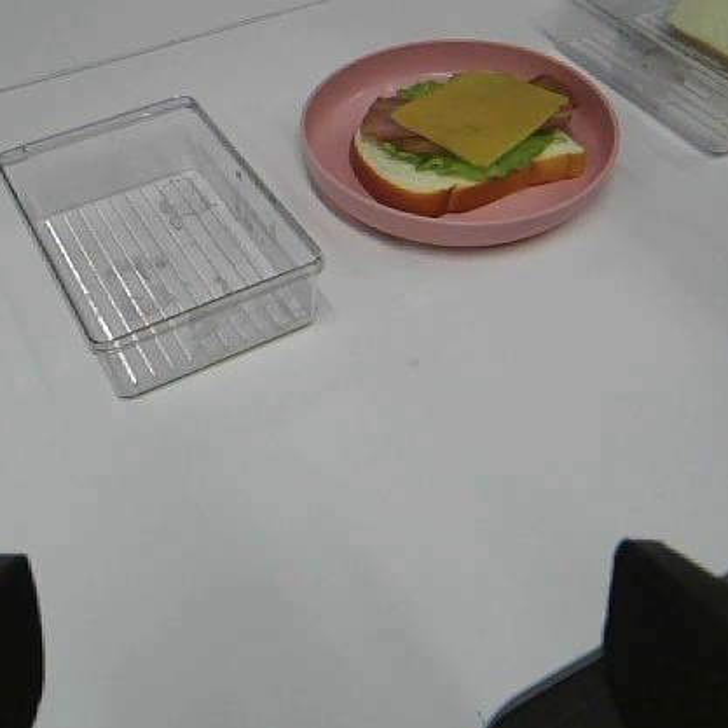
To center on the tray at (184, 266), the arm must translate left.
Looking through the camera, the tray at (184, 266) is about 53 centimeters away.
